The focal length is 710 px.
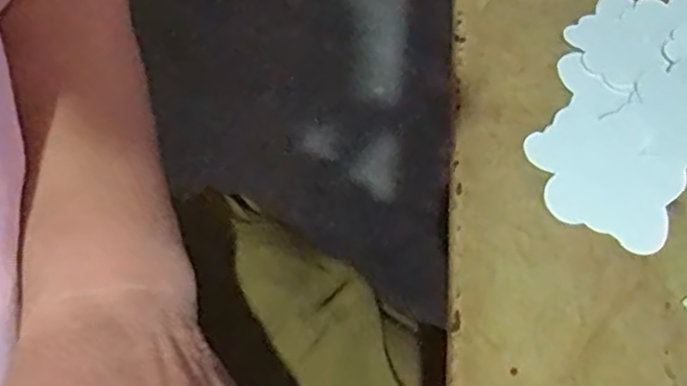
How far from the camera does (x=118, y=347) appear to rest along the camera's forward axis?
0.763 ft

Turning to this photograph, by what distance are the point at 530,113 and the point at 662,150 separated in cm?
5.2

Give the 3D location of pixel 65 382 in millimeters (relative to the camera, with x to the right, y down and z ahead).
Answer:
(-79, 55, 221)

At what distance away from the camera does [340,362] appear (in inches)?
12.33

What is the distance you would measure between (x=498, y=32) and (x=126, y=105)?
0.161 m

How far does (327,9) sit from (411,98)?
0.298 meters

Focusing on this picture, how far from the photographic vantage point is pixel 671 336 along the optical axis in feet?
0.702

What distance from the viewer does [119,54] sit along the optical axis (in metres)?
0.334

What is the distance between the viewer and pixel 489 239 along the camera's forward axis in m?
0.237

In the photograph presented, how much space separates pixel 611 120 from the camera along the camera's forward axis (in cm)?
26.5

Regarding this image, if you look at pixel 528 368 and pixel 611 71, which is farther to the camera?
pixel 611 71

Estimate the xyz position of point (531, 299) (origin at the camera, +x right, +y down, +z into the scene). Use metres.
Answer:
(0.061, 0.035, 0.224)

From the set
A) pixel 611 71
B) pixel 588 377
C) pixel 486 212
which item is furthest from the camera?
pixel 611 71

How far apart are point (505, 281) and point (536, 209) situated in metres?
0.032

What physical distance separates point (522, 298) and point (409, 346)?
0.346 ft

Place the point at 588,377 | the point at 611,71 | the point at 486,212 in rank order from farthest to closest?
1. the point at 611,71
2. the point at 486,212
3. the point at 588,377

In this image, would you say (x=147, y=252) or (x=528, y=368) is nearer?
(x=528, y=368)

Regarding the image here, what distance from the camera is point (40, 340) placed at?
235mm

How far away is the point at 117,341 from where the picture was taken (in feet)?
0.768

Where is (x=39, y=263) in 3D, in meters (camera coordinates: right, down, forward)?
(-0.099, 0.023, 0.254)

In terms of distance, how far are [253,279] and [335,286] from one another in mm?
40

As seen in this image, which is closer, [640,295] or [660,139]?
[640,295]

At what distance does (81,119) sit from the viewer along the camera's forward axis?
293 millimetres
